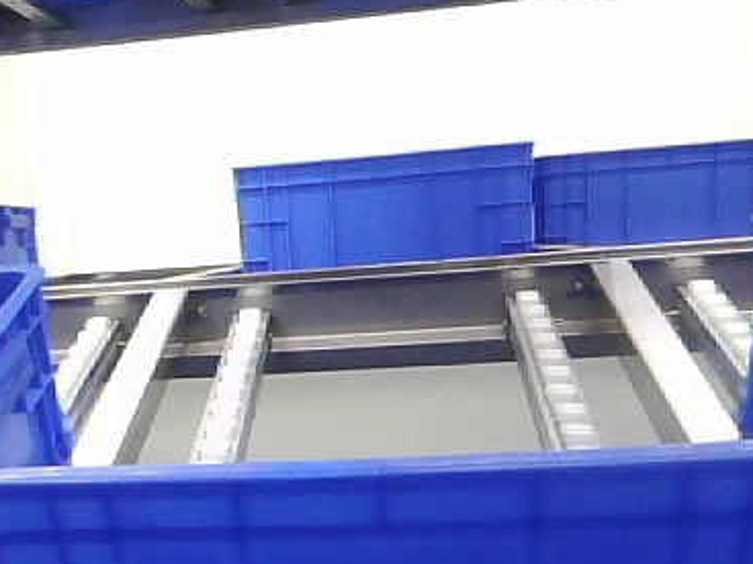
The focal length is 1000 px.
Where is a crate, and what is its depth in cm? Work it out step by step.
Position in the image: (432, 203)
Opposite edges: (241, 221), (530, 197)
Span in pixels = √((530 − 241)² + (221 − 197)²) = 290 px
Physical span ≈ 37.8 cm
Depth = focal length × physical span / span in pixels = 1000 × 37.8 / 290 = 130.3 cm
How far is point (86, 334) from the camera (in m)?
1.029
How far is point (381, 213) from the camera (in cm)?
132.4
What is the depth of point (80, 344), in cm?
101.1
